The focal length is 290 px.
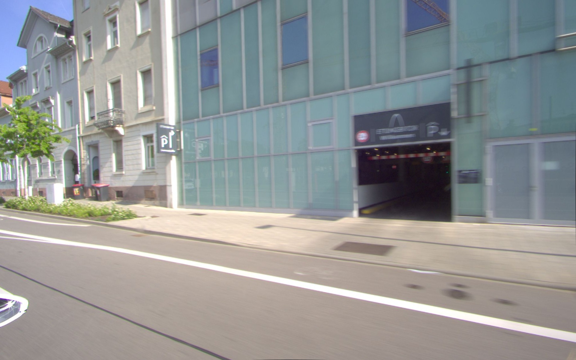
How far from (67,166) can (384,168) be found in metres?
46.0

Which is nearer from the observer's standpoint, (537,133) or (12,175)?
(537,133)

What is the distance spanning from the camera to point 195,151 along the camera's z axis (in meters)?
15.7

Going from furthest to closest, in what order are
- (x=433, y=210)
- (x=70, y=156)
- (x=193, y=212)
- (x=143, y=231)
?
(x=70, y=156) > (x=193, y=212) > (x=433, y=210) > (x=143, y=231)

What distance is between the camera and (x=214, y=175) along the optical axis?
15.0m

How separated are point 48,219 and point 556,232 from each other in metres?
18.7

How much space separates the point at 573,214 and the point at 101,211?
1724cm

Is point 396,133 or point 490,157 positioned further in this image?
point 396,133

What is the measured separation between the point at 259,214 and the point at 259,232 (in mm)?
3785

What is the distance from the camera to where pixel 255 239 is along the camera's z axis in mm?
8262

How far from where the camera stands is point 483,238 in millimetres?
7286

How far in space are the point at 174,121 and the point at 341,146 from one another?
1003cm

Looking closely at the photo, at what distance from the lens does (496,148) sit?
8.70 meters

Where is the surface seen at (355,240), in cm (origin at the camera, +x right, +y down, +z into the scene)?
(176, 139, 778)

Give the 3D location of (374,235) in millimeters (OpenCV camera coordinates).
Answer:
(2383, 1337, 8183)

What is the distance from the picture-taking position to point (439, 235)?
782 centimetres

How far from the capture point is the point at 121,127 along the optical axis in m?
18.6

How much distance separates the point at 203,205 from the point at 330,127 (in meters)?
7.98

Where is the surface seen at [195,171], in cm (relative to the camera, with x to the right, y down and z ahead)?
(-498, -70, 1572)

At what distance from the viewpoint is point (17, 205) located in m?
17.4

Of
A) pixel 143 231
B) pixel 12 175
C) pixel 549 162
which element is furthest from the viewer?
pixel 12 175

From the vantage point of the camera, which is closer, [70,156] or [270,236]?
[270,236]

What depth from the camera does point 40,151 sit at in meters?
18.3
